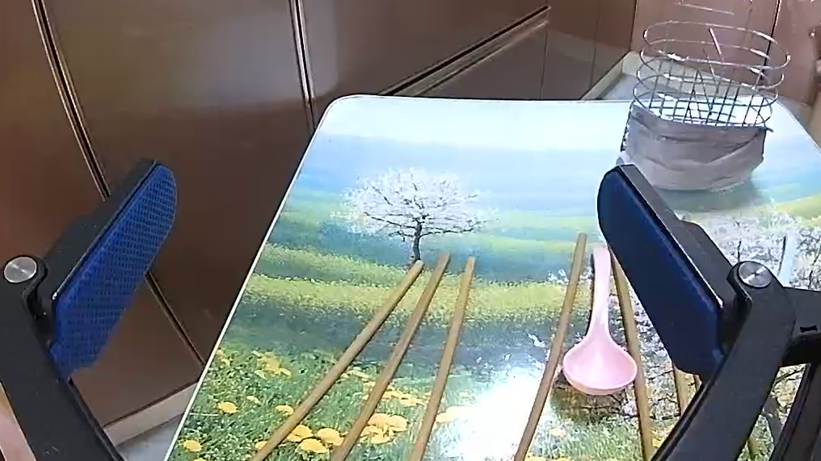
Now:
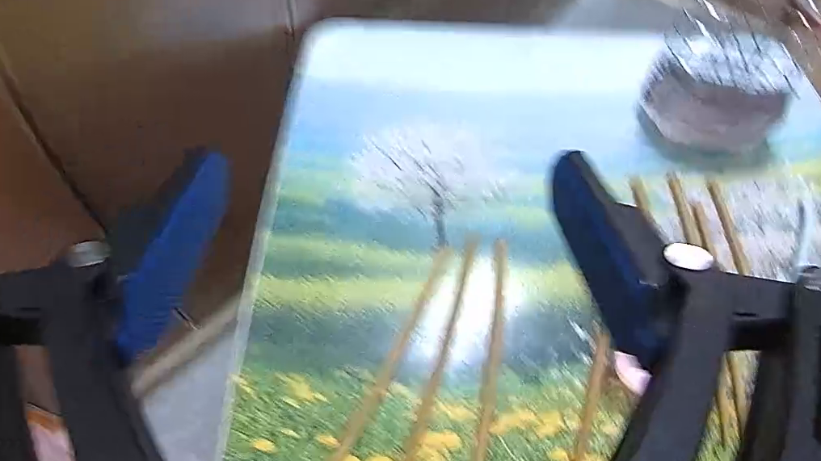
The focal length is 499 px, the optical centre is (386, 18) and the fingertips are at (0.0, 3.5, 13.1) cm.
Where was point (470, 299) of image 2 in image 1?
[435, 307]
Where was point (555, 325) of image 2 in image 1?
[513, 335]
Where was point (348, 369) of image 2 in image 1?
[316, 352]
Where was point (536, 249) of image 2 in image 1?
[502, 270]
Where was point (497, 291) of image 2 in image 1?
[460, 303]
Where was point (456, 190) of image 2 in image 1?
[436, 221]
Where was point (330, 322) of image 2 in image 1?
[307, 314]
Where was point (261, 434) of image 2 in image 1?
[227, 398]
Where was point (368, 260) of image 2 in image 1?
[349, 270]
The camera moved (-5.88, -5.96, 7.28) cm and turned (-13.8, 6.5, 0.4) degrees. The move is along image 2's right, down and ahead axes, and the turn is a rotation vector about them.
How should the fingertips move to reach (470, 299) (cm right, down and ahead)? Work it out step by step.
In image 1: (435, 307)
Lens distortion: large, but it mostly cancels out here
Corrected for the turn = (435, 307) rotated by (13.8, -6.5, -0.4) degrees = (377, 163)
Disparity in y = 163 - 299 = -136 px
Pixels from centre = 163 - 18 = 145 px
Depth = (focal length · move down - pixels from centre · move ahead) / disparity = (499 · (-5.96) - 145 · 7.28) / (-136) = (-2974.04 - 1055.6) / (-136) = -4029.64 / (-136) = 29.6 cm
Right of the camera ≈ 5.7 cm
Down from the camera ≈ 19.1 cm
Offset = (right, down, depth) - fingertips = (5.7, 19.1, 29.6) - (0.0, 3.5, 13.1) = (5.7, 15.6, 16.5) cm
Between the fingers? no
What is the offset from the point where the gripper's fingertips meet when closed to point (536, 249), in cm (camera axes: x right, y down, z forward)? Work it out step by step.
In image 1: (502, 270)
Lens distortion: large, but it mostly cancels out here
Corrected for the turn = (502, 270) rotated by (13.8, -6.5, -0.4) degrees = (437, 129)
Disparity in y = 129 - 249 = -120 px
Pixels from centre = 129 - 18 = 111 px
Depth = (focal length · move down - pixels from centre · move ahead) / disparity = (499 · (-5.96) - 111 · 7.28) / (-120) = (-2974.04 - 808.08) / (-120) = -3782.12 / (-120) = 31.5 cm
Right of the camera ≈ 10.6 cm
Down from the camera ≈ 16.3 cm
Offset = (right, down, depth) - fingertips = (10.6, 16.3, 31.5) - (0.0, 3.5, 13.1) = (10.6, 12.8, 18.4) cm
Between the fingers? no
